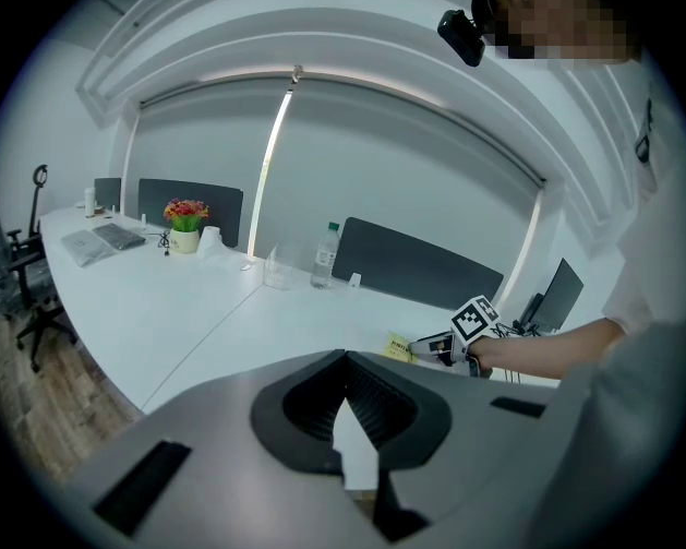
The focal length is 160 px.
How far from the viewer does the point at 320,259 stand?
1.658ft

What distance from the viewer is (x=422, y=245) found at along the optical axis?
0.570 m

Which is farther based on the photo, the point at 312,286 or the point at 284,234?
the point at 284,234

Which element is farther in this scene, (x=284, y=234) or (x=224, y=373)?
(x=284, y=234)

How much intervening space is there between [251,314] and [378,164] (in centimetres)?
84.3

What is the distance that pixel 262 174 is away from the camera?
0.762m

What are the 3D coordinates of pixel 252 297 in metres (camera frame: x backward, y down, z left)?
(-0.391, 0.059, 0.232)

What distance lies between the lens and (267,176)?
766 mm

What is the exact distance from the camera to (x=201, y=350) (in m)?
0.209

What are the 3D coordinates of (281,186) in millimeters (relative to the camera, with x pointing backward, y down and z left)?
(-781, -468, 324)

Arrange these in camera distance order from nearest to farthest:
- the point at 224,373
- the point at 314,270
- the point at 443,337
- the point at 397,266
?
1. the point at 224,373
2. the point at 443,337
3. the point at 314,270
4. the point at 397,266

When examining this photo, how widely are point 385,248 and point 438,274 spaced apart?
0.252 meters

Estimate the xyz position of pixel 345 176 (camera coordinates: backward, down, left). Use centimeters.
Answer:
(-75.3, -49.3, -1.1)

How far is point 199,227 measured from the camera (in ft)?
1.651

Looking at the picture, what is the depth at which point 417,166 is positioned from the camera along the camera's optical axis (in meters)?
0.711

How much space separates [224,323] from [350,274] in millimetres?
438

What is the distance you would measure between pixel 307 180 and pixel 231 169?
47.6 cm

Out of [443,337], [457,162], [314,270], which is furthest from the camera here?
[457,162]

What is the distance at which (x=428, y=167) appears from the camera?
708mm

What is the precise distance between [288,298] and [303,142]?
0.794m

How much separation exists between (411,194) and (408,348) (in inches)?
29.08

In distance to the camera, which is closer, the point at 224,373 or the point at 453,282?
the point at 224,373

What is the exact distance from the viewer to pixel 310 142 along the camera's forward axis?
70.2 cm
